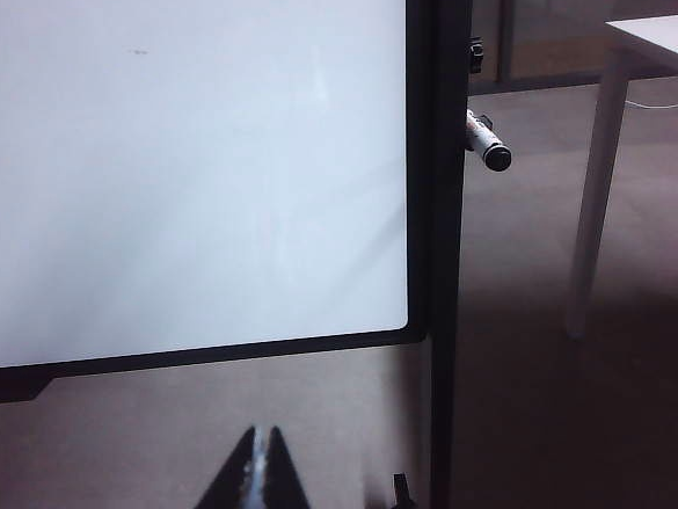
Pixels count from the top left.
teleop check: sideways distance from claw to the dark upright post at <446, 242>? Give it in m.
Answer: Right 0.103 m.
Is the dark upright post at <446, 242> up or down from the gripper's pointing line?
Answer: Down.
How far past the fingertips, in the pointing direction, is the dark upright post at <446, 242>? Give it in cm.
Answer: 27.2 cm.
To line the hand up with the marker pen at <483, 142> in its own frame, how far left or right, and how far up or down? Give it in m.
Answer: Right 0.113 m, down 0.048 m.
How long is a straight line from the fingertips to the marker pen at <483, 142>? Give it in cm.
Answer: 28.6 cm.
